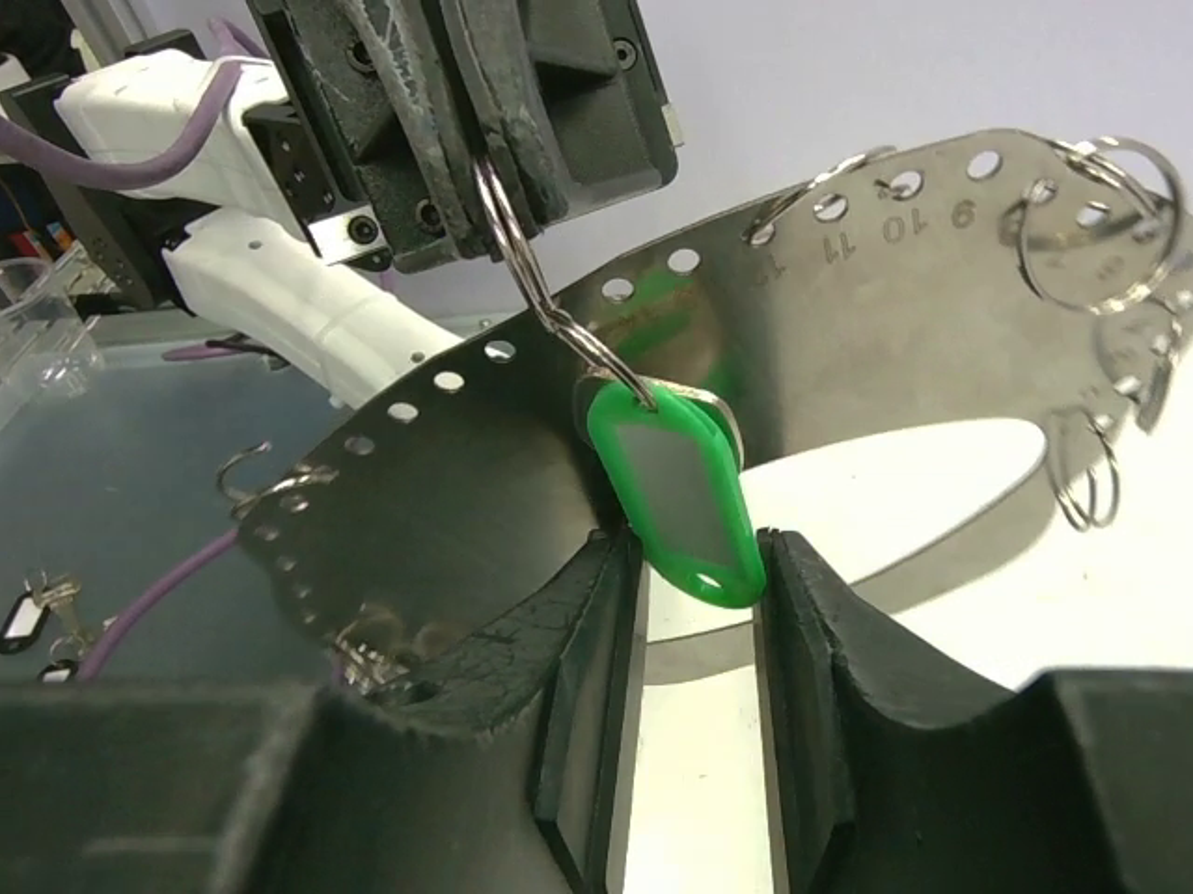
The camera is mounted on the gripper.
From where the camera sits, is the green key near (x=679, y=488) closer or farther than the dark-tagged key near (x=23, y=615)?
Answer:
Closer.
To put the green key near (x=679, y=488) where the dark-tagged key near (x=23, y=615) is, should it go right or left in the photo?
Answer:
Left.
